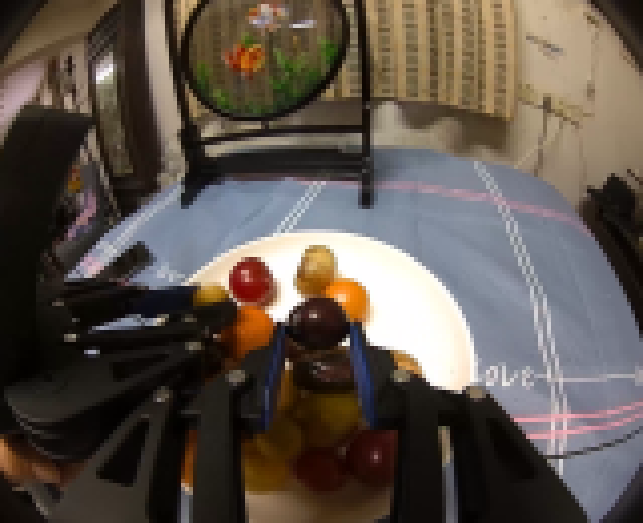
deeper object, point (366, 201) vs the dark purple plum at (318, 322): Point (366, 201).
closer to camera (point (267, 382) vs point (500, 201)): Point (267, 382).
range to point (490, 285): 215 mm.
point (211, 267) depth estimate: 234 mm.
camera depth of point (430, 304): 187 mm.
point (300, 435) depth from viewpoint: 111 mm.
